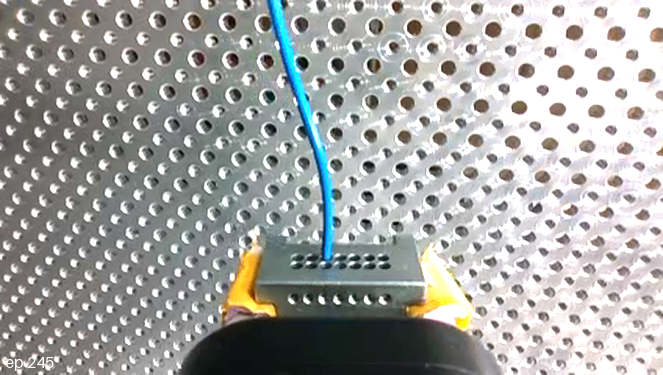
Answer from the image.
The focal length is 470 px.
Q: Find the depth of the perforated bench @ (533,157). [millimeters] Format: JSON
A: {"answer_mm": 270}
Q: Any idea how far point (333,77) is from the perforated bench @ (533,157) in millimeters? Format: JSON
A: {"answer_mm": 123}
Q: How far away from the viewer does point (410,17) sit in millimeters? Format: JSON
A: {"answer_mm": 246}
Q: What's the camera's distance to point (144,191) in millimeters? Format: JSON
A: {"answer_mm": 313}
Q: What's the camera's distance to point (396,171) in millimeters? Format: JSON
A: {"answer_mm": 288}
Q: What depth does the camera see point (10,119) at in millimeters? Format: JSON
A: {"answer_mm": 302}
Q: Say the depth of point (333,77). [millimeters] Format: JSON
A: {"answer_mm": 264}
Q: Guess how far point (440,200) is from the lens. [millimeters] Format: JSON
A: {"answer_mm": 289}
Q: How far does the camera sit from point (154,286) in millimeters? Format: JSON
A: {"answer_mm": 347}
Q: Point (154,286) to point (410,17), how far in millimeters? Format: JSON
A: {"answer_mm": 255}
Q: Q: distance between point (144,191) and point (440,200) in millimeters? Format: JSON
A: {"answer_mm": 192}
